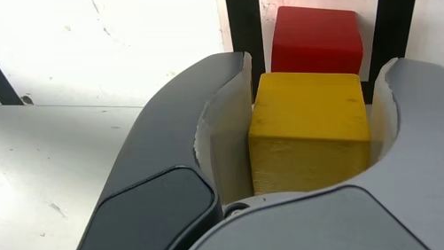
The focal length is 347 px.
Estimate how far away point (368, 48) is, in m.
0.195
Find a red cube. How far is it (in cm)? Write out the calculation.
Position in the image: (316, 40)
Edge pixels: (273, 38), (362, 41)
Apparent size = sqrt((362 - 273)**2 + (41 - 38)**2) = 89 px
True size ~ 4.0 cm
Depth = focal length * true size / apparent size = 347 * 4.0 / 89 = 15.6 cm
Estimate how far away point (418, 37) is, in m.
0.186
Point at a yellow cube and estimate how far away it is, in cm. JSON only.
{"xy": [308, 130], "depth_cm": 11.4}
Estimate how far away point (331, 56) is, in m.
0.154
